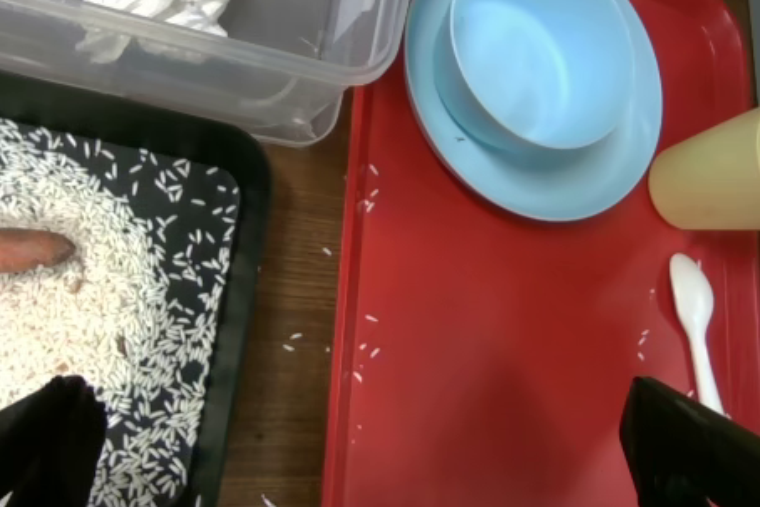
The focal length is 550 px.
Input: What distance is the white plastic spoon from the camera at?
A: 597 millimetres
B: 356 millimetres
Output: B: 356 millimetres
